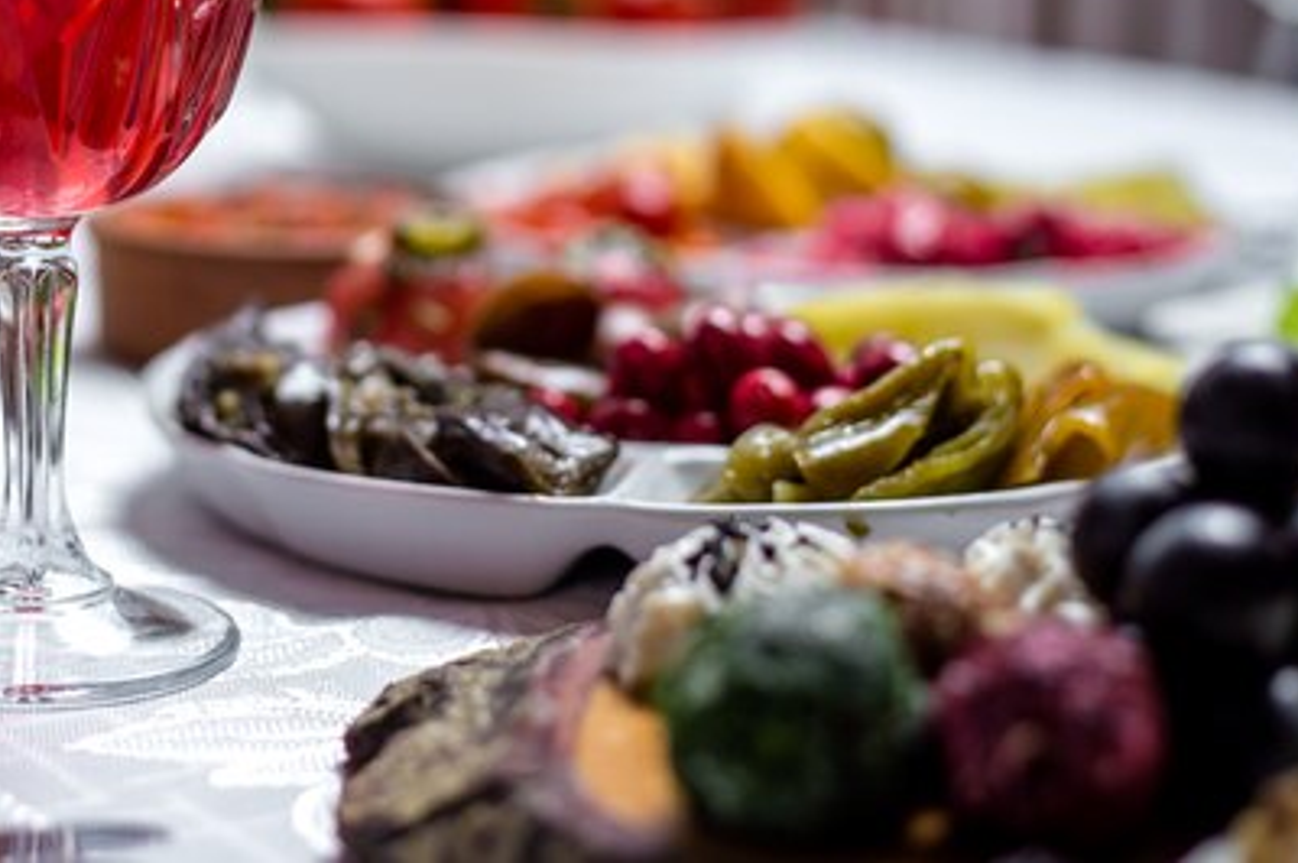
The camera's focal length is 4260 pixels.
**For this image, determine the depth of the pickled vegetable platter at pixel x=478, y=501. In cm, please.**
It's roughly 83.7 centimeters from the lens.

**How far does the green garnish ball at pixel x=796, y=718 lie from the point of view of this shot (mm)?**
Close to 654 millimeters.

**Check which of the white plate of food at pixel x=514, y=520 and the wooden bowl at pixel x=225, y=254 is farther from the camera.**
The wooden bowl is more distant.

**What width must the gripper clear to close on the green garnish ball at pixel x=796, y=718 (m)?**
I'd say 0.040 meters.

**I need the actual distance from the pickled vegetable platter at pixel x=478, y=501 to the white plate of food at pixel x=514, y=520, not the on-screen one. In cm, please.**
~0.8 centimeters

